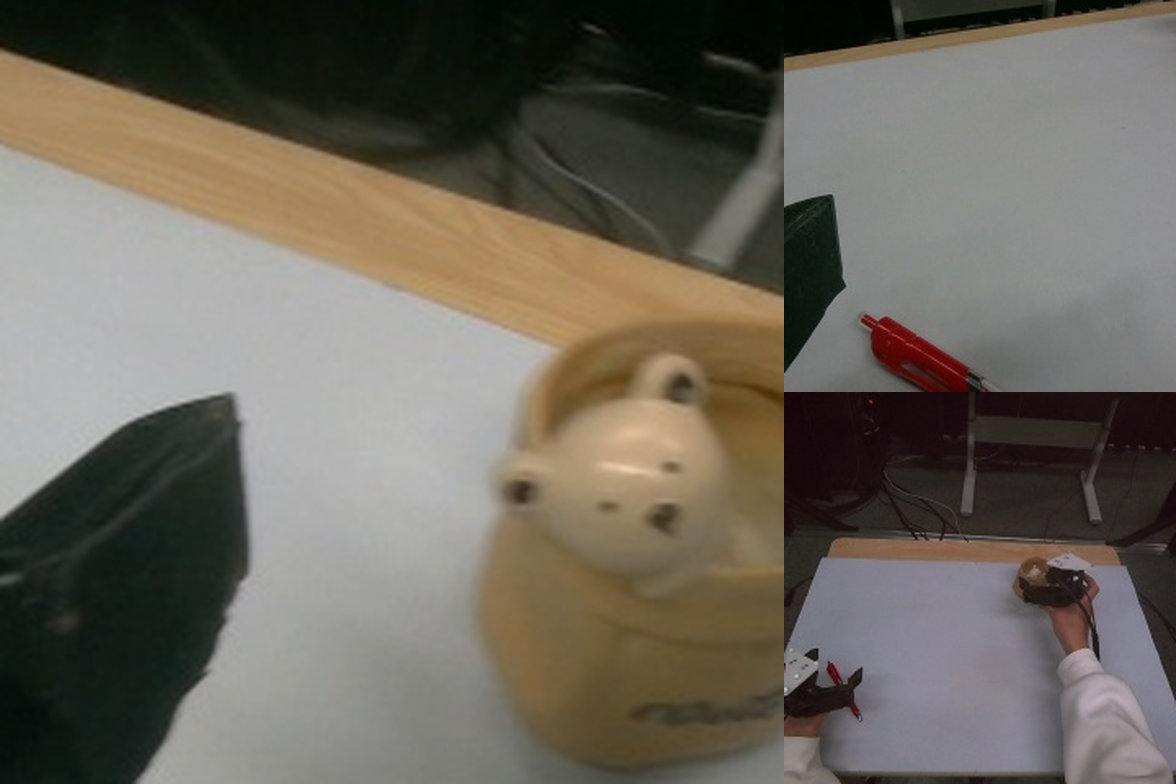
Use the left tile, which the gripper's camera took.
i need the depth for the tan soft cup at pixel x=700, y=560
4.7 inches
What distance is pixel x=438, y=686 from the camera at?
7.6 inches
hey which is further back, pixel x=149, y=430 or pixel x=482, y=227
Pixel x=482, y=227
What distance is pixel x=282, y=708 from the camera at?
7.6 inches
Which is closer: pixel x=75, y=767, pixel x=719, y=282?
Pixel x=75, y=767
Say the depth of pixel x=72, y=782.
2.6 inches
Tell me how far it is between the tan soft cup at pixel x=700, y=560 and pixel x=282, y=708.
4.5 inches
